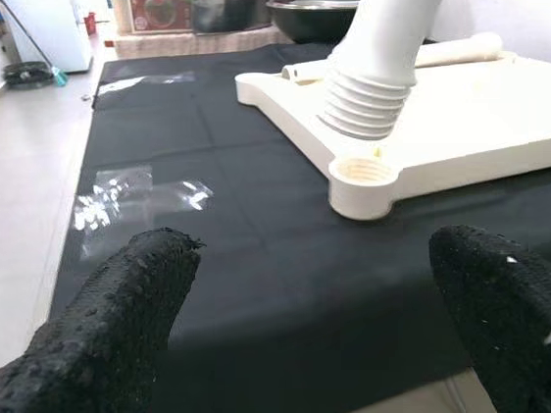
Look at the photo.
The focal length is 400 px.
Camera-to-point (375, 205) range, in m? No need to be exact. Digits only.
0.33

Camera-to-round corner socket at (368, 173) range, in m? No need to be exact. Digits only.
0.34

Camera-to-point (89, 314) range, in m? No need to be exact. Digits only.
0.06

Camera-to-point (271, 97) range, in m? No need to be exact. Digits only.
0.53

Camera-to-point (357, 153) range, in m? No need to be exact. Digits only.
0.34

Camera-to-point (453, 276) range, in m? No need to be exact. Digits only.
0.09

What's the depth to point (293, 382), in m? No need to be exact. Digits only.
0.27

